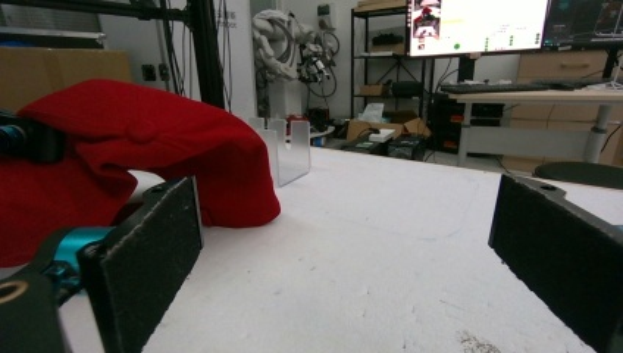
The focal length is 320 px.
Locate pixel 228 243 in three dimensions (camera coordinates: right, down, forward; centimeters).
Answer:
(-6.7, 5.5, 25.9)

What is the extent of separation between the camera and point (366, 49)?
10.946ft

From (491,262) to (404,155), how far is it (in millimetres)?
1644

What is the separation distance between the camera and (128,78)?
187.0 centimetres

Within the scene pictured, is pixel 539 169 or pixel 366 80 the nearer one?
pixel 539 169

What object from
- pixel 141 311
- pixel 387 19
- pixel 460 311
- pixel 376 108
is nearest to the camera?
pixel 141 311

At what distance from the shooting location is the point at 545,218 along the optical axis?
0.07m

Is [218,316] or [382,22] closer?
[218,316]

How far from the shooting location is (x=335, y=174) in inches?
16.12

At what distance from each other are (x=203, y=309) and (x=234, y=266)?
43 millimetres

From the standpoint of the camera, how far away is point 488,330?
0.551ft

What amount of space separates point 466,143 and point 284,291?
1814 mm

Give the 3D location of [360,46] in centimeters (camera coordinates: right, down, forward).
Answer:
(52.3, -136.8, 336.6)

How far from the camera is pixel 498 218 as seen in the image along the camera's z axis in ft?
0.29

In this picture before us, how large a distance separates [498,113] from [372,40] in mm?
1524

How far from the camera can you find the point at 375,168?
1.394 feet

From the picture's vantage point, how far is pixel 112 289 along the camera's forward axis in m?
0.06

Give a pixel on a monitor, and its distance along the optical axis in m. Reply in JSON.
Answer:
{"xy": [476, 25], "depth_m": 1.516}
